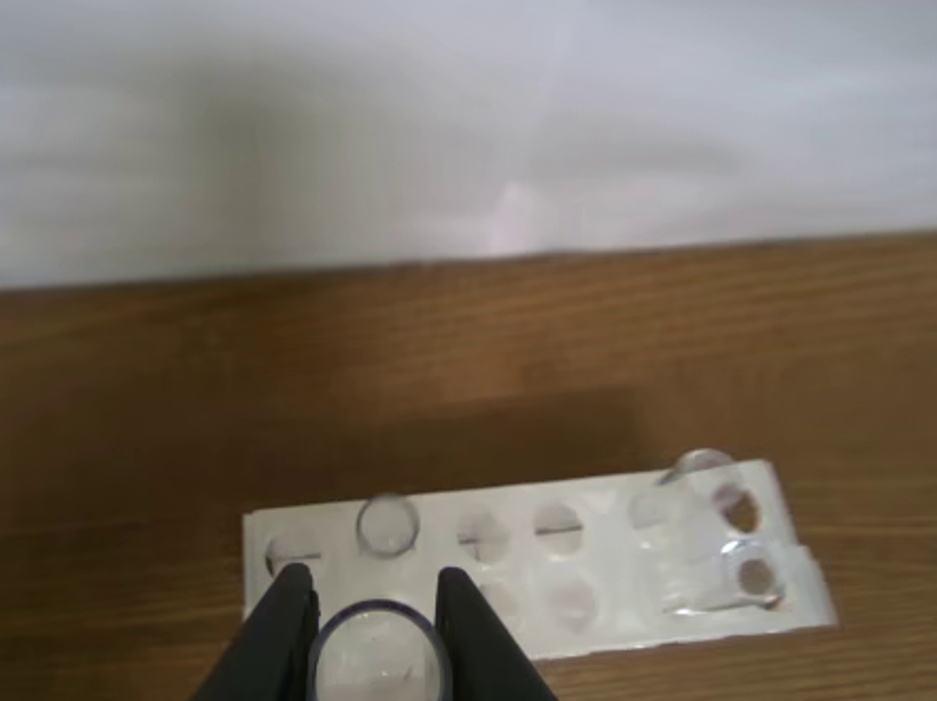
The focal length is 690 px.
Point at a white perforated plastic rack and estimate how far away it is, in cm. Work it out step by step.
Location: (651, 557)
Endpoints: (526, 485), (545, 656)
Span in pixels = √((545 − 526)² + (656 − 485)²) = 172 px
Actual span ≈ 5.1 cm
Depth = focal length × actual span ÷ span in pixels = 690 × 5.1 ÷ 172 = 20.5 cm
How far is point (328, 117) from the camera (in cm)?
28.3
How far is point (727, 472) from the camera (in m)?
0.224
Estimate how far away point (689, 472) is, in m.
0.224
